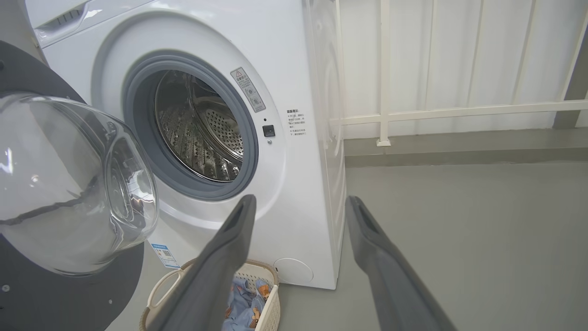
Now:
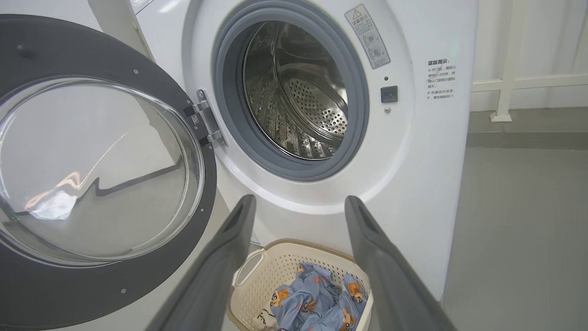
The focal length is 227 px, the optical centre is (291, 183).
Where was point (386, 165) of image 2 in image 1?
[276, 183]
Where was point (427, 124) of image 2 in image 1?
[294, 152]
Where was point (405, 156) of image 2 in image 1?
[285, 176]
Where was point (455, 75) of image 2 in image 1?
[304, 120]
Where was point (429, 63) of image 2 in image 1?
[287, 111]
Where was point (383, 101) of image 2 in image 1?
[265, 135]
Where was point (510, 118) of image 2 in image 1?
[389, 143]
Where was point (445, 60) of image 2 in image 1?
[296, 110]
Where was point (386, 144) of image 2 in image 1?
[273, 167]
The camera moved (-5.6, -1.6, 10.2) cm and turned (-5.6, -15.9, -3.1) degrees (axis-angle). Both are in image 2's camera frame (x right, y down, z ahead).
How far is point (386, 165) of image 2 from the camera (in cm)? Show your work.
In image 1: (276, 183)
Lens distortion: small
With the camera's turn undone = (276, 183) rotated by (5.6, 15.9, 3.1) degrees = (340, 161)
Shift in x = 340 - 386 = -46 px
Pixels from centre = 340 - 291 = 49 px
Depth = (focal length · move right - pixels from centre · move ahead) / shift = (227 · (-5.6) - 49 · 10.2) / (-46) = (-1271.2 - 499.8) / (-46) = -1771 / (-46) = 38.5 cm
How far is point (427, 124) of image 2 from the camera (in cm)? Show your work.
In image 1: (294, 152)
Lens distortion: small
With the camera's turn undone = (294, 152) rotated by (5.6, 15.9, 3.1) degrees = (362, 129)
Shift in x = 362 - 427 = -65 px
Pixels from centre = 362 - 291 = 71 px
Depth = (focal length · move right - pixels from centre · move ahead) / shift = (227 · (-5.6) - 71 · 10.2) / (-65) = (-1271.2 - 724.2) / (-65) = -1995.4 / (-65) = 30.7 cm
